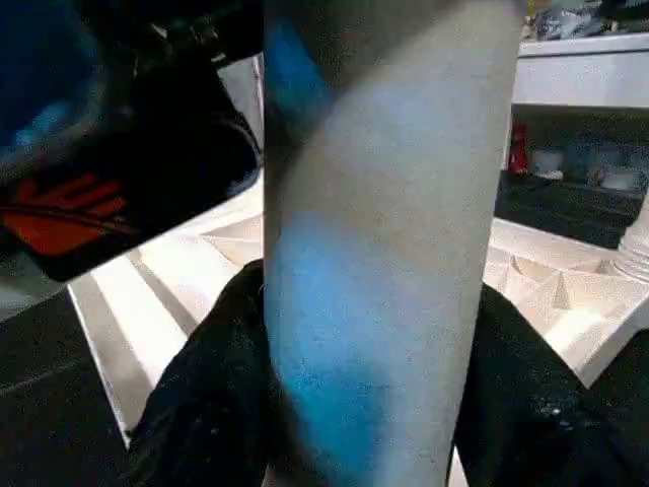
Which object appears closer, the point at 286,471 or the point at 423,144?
the point at 423,144

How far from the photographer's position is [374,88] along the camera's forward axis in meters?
0.056

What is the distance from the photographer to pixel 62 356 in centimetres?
29.8

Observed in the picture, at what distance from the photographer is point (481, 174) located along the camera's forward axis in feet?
0.206

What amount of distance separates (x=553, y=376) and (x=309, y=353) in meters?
0.041

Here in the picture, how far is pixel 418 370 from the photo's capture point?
0.070 m

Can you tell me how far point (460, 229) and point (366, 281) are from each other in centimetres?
1.7

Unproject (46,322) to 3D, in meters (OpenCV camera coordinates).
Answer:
(-0.238, 0.064, 0.339)

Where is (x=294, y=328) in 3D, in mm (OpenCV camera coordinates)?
(-6, 14, 71)

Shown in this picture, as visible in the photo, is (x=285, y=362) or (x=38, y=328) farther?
(x=38, y=328)

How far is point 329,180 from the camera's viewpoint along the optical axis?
0.201ft

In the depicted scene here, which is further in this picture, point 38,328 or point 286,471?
point 38,328

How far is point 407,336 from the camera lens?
67 millimetres

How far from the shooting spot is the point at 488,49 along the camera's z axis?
57mm

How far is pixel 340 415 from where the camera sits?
2.82 inches

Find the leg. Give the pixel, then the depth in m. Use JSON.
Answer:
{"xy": [390, 233], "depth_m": 0.062}

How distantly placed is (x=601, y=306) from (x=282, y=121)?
12.71 inches
